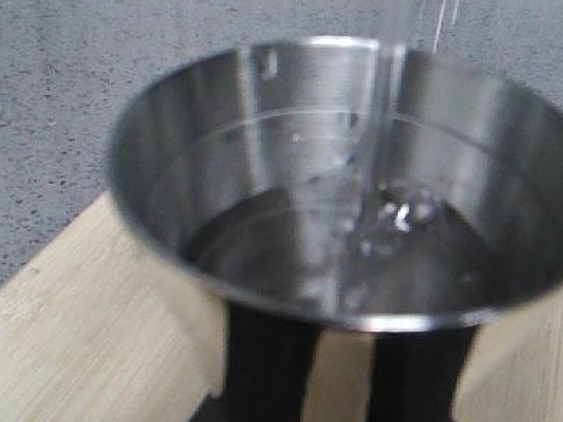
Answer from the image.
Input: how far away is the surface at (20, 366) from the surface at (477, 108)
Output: Around 5.8 inches.
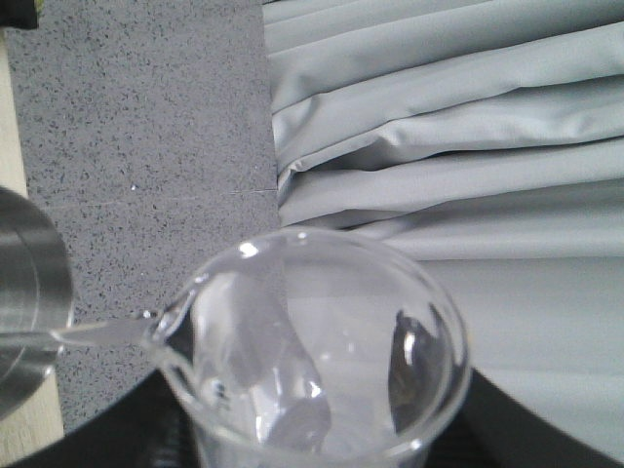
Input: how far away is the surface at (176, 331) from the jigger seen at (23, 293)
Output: Around 2.0 inches.
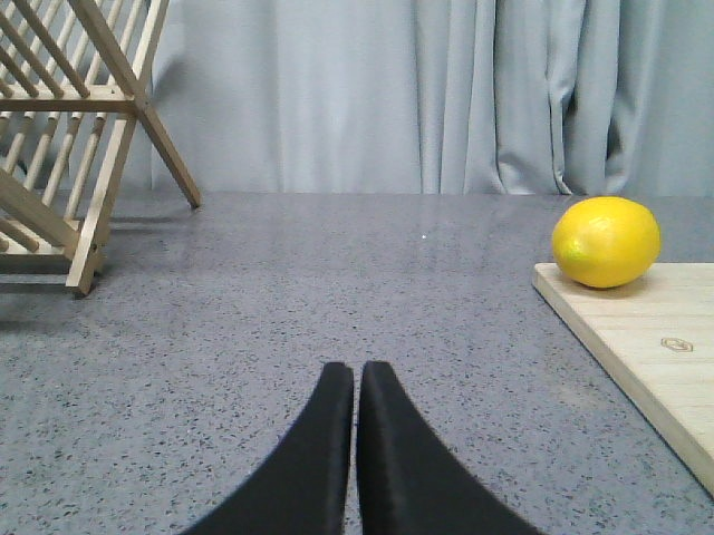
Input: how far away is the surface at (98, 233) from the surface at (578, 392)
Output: Around 14.5 inches.
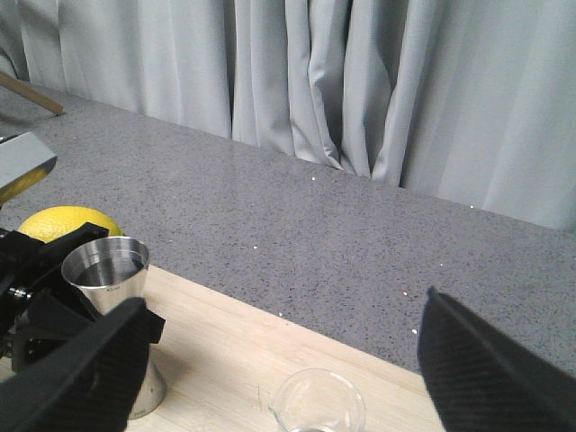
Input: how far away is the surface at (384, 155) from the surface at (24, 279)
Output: Around 18.4 inches.
